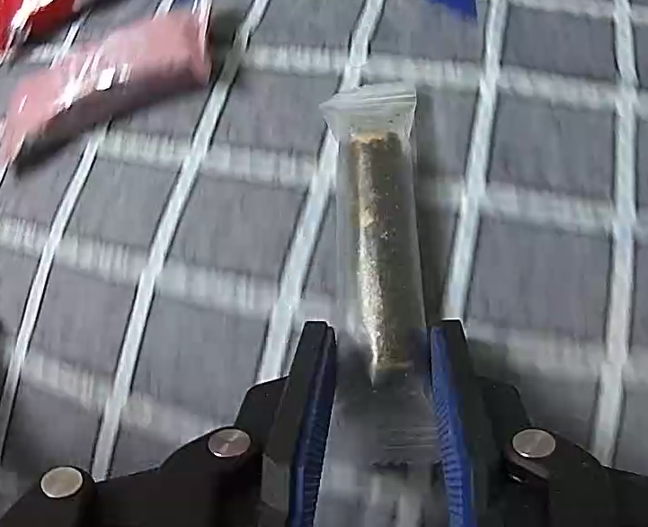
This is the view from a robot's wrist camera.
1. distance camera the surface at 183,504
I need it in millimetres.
approximately 68 millimetres
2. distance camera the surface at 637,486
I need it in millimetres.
approximately 69 millimetres
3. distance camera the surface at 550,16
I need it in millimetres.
approximately 156 millimetres
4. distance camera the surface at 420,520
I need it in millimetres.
approximately 120 millimetres
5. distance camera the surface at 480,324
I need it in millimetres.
approximately 132 millimetres
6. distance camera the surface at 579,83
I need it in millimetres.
approximately 146 millimetres
